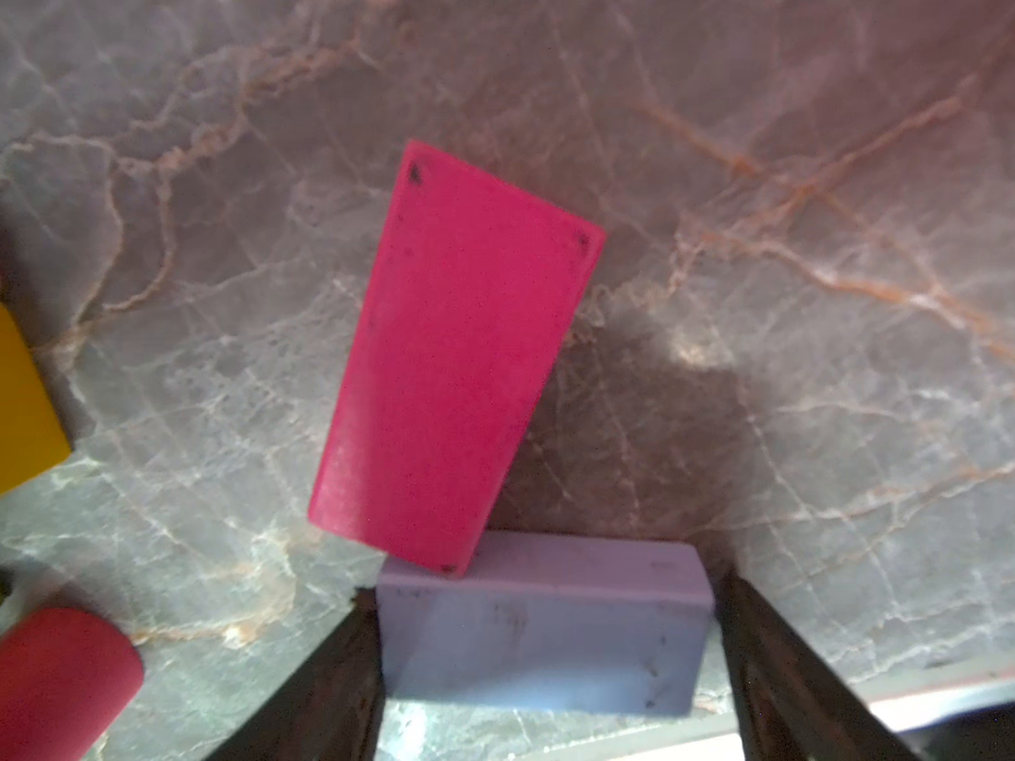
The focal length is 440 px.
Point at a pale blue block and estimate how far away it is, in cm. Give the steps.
Pixel: (539, 638)
Endpoints: (378, 613), (709, 632)
Size in the image = √((709 − 378)² + (632 − 613)²) = 332 px
Physical size ≈ 6.0 cm
Depth = focal length × physical size ÷ size in the image = 440 × 6.0 ÷ 332 = 8.0 cm
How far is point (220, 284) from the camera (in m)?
0.077
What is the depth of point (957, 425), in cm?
8.3
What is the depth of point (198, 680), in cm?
10.4
